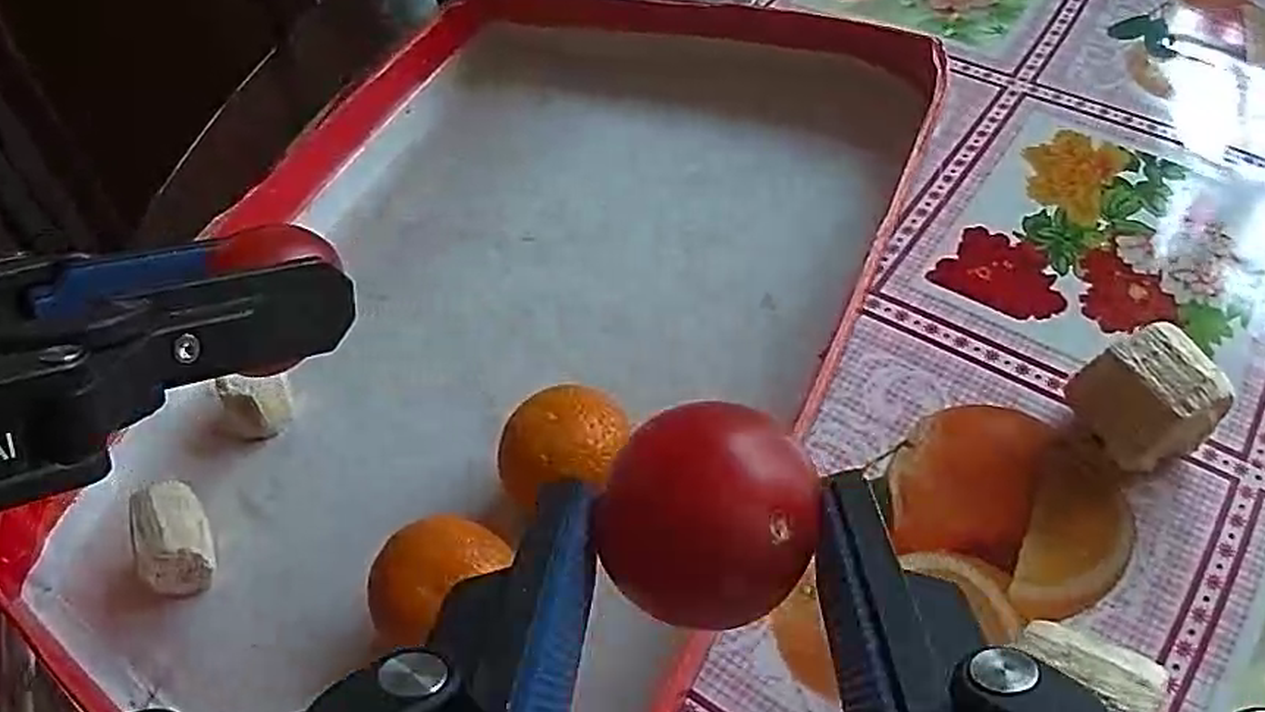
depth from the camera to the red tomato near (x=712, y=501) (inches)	4.3
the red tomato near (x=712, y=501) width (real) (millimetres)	28
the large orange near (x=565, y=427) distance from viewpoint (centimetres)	20.5
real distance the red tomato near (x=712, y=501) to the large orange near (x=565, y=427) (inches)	4.0
